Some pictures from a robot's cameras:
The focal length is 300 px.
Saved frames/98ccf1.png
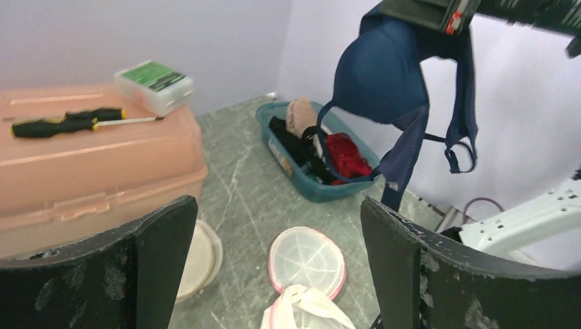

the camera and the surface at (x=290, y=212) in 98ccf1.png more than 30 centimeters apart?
Yes.

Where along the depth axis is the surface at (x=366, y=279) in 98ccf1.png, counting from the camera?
Its depth is about 61.0 centimeters.

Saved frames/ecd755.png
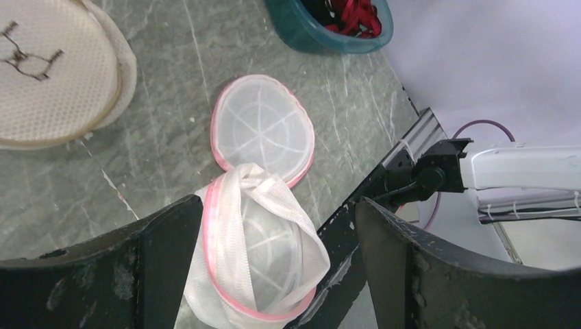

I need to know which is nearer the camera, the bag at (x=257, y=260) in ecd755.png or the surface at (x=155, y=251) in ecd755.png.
The surface at (x=155, y=251) in ecd755.png is nearer the lens.

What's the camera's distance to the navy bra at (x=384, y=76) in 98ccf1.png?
Depth: 37.4 centimeters.

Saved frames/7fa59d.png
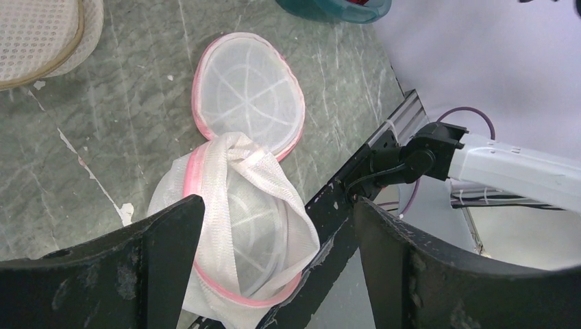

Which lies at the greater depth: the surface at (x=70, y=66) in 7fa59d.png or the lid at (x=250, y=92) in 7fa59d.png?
The lid at (x=250, y=92) in 7fa59d.png is the farther one.

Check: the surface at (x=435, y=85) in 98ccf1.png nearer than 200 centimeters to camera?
Yes.

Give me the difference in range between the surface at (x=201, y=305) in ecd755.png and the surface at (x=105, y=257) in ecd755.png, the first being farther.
21.9 centimeters, approximately.

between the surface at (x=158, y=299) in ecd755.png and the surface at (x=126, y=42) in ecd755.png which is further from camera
The surface at (x=126, y=42) in ecd755.png, I'd say.

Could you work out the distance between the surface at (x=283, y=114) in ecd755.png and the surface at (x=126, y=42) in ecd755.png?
Roughly 21.4 centimeters.

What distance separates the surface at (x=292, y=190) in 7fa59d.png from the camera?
Estimated at 30.6 centimeters.

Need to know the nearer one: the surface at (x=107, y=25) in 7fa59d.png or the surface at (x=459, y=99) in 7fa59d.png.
The surface at (x=107, y=25) in 7fa59d.png is the nearer one.

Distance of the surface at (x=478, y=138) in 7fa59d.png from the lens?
Roughly 41.4 centimeters.

